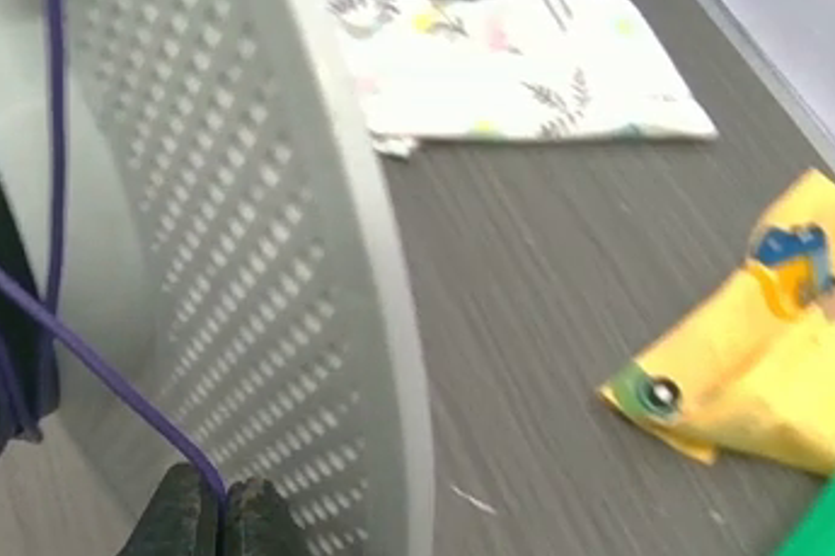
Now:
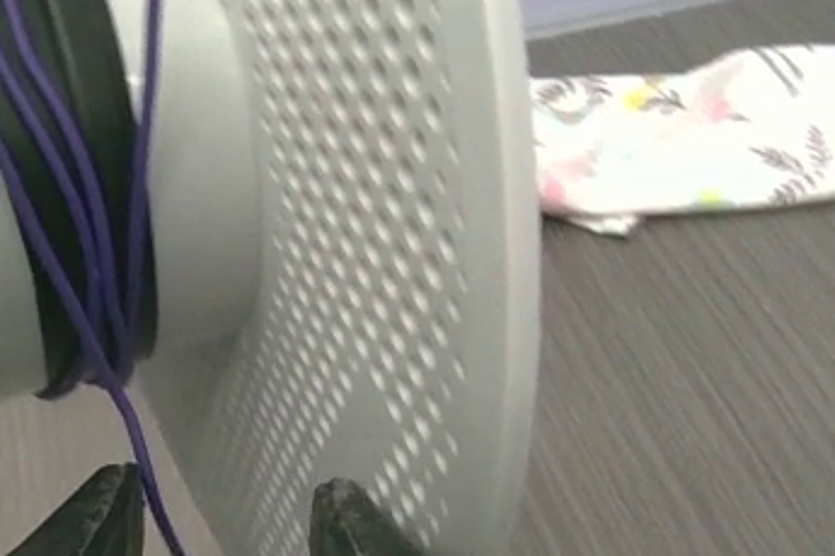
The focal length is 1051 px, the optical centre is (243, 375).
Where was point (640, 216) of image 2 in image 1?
[420, 140]
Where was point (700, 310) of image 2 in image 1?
[469, 237]
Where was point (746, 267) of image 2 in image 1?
[511, 198]
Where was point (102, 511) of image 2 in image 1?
on the gripper
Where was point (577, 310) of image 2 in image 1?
hidden
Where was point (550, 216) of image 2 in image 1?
hidden
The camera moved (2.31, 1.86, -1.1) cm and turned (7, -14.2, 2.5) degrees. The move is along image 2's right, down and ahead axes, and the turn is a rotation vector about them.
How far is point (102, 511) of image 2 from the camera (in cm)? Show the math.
In image 1: it moves with the camera, so can't triangulate
Depth ≈ 12.4 cm
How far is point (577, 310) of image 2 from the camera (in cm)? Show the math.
In image 1: hidden, so can't triangulate
Depth ≈ 57.6 cm
